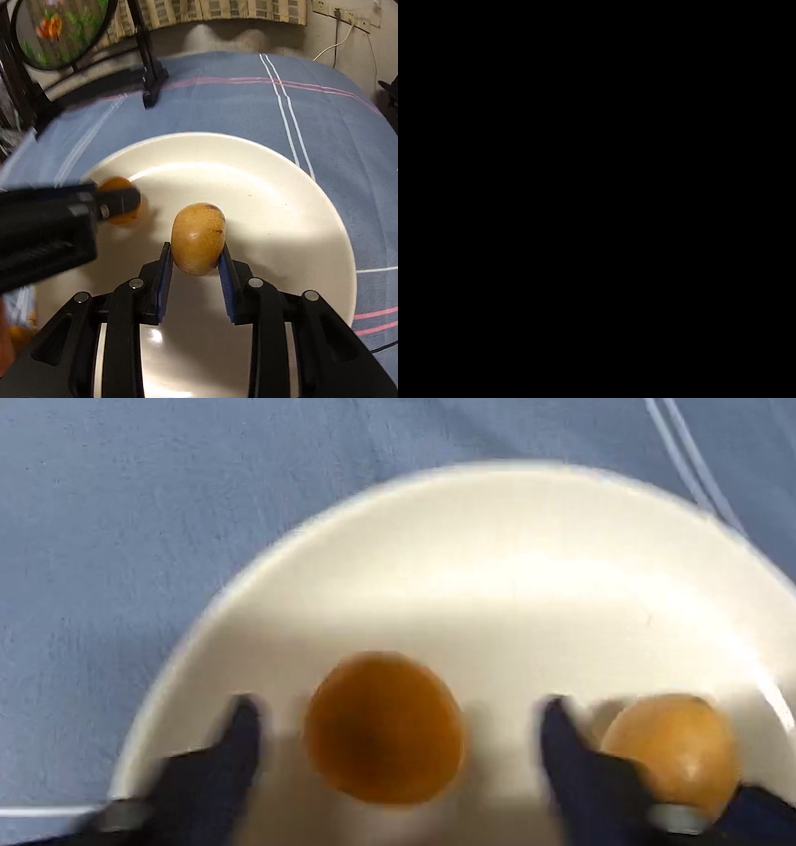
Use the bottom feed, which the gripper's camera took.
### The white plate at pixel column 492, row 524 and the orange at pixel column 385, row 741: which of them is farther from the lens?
The white plate is farther.

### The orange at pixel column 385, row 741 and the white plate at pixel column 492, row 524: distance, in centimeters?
It's about 8.0 centimeters.

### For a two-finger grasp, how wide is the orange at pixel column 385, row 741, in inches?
Around 1.5 inches, I'd say.

